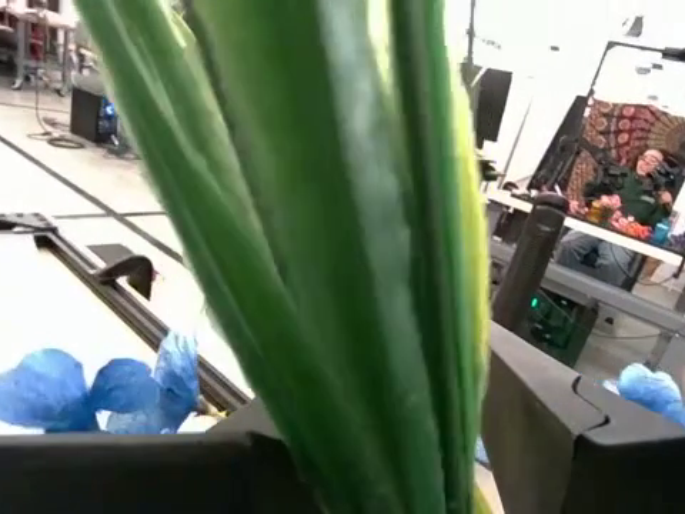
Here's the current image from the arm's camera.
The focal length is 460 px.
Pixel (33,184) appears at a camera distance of 341.7 cm.
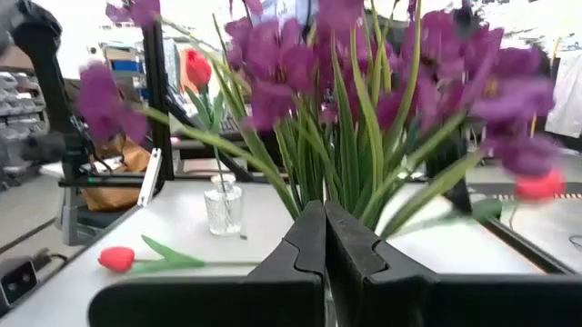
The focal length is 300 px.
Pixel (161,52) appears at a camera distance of 71.7 cm.
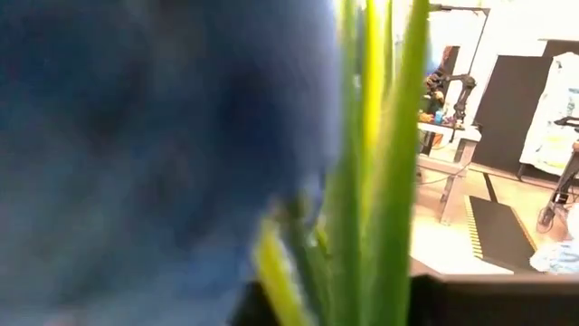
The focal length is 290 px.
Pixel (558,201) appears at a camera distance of 309.3 cm.
